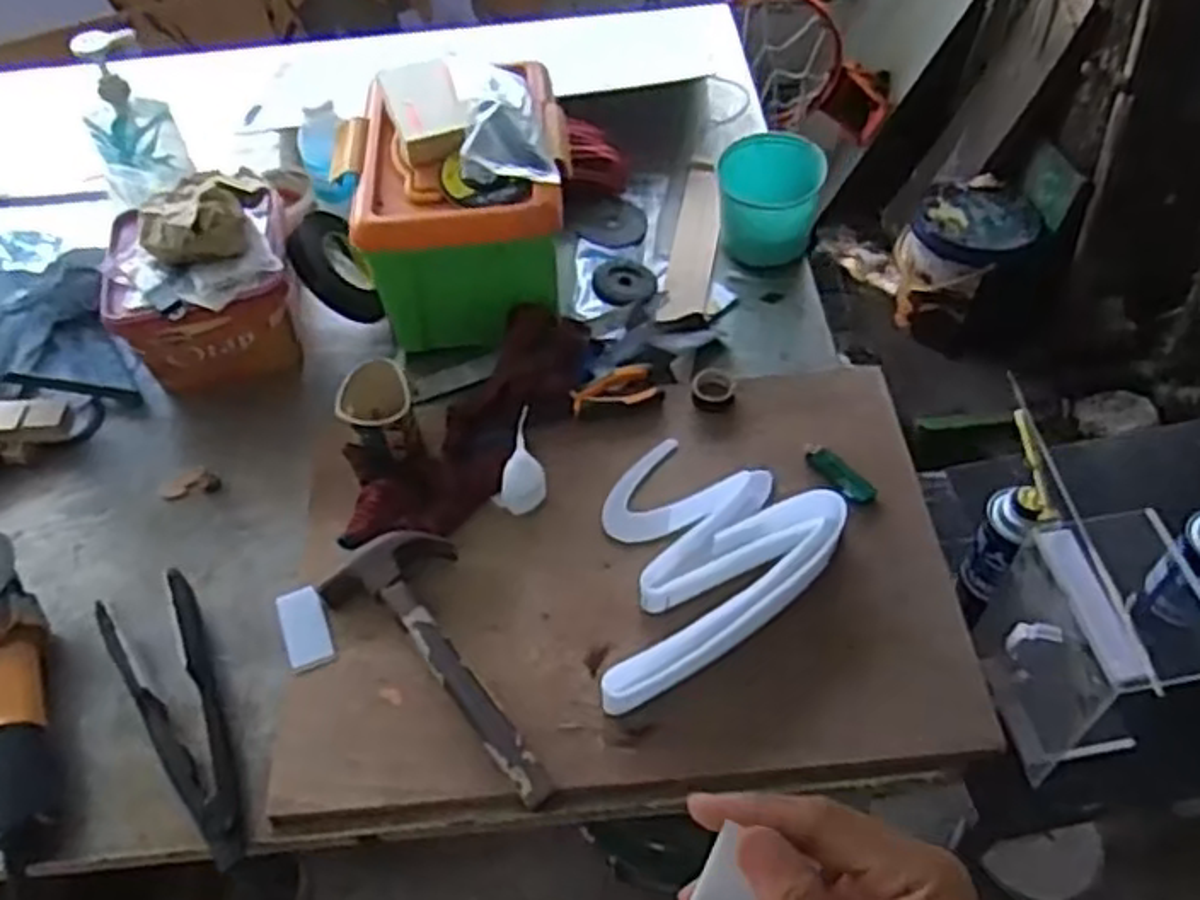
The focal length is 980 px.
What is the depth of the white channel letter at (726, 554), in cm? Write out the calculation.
Endpoints: (666, 439), (666, 691)
Physical size: about 22.6 cm
Size in pixels = 691 - 439 = 252 px
Distance = focal length * physical size / size in pixels = 980 * 22.6 / 252 = 87.9 cm
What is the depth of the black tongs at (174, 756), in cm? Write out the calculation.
Endpoints: (101, 600), (222, 871)
Physical size: about 25.4 cm
Size in pixels = sqrt((222 - 101)^2 + (871 - 600)^2) = 297 px
Distance = focal length * physical size / size in pixels = 980 * 25.4 / 297 = 83.8 cm
